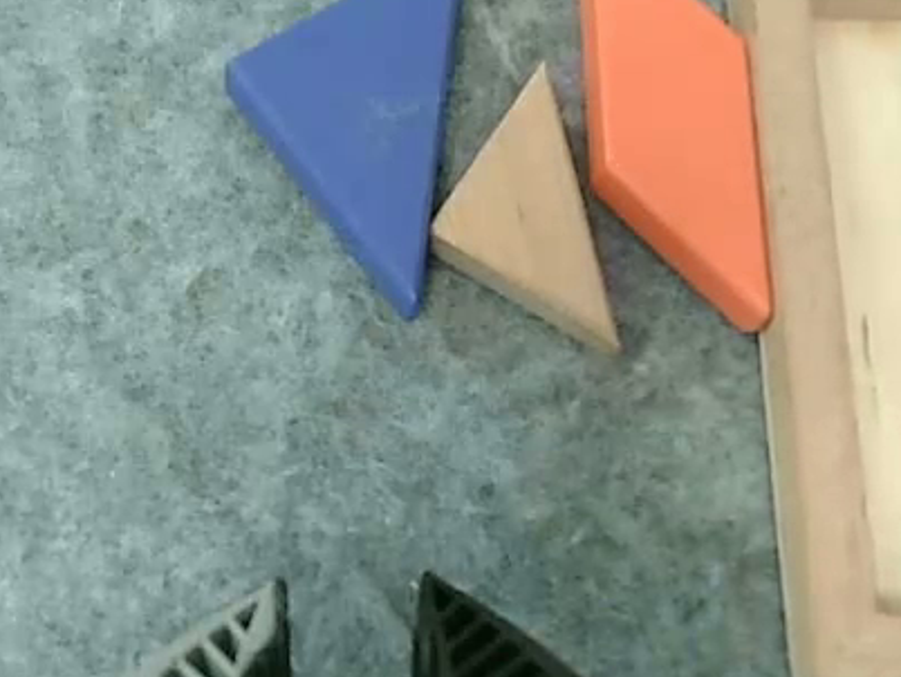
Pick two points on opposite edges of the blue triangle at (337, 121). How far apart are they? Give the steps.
Physical span ≈ 3.2 cm
Edge pixels: (238, 108), (442, 135)
Apparent span = sqrt((442 - 238)^2 + (135 - 108)^2) = 206 px
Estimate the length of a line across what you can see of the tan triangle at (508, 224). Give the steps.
Physical span ≈ 2.4 cm
Edge pixels: (434, 244), (583, 205)
Apparent span = sqrt((583 - 434)^2 + (244 - 205)^2) = 154 px
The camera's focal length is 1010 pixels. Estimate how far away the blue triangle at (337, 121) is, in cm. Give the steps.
Depth = focal length * physical span / apparent span = 1010 * 3.2 / 206 = 15.7 cm
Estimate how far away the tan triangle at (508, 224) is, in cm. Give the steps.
Depth = focal length * physical span / apparent span = 1010 * 2.4 / 154 = 15.7 cm
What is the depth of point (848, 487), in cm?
15.0
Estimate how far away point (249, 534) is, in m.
0.152
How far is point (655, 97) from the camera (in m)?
0.155
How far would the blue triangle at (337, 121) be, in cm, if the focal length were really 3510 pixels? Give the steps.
Depth = focal length * physical span / apparent span = 3510 * 3.2 / 206 = 54.5 cm
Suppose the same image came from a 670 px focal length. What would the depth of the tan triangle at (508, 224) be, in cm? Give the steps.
Depth = focal length * physical span / apparent span = 670 * 2.4 / 154 = 10.4 cm
